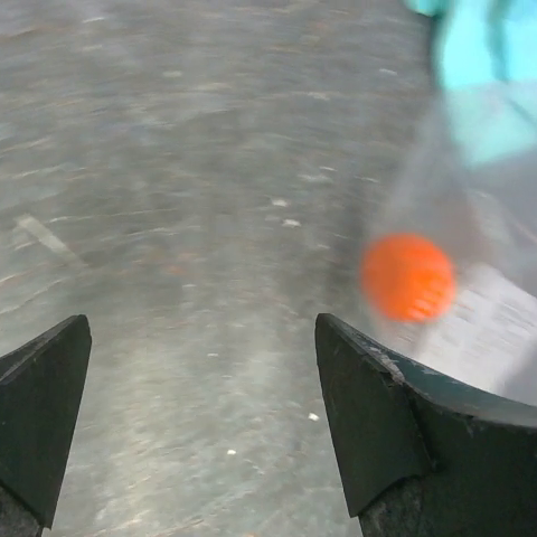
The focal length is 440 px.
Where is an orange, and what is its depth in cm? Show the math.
Location: (407, 273)
Edge pixels: (408, 233), (408, 321)
Apparent span = 321 - 233 = 88 px
Physical span ≈ 8.4 cm
Depth = focal length × physical span / apparent span = 440 × 8.4 / 88 = 42.0 cm
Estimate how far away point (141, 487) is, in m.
0.38
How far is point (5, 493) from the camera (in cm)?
8.6
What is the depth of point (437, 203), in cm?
53.3
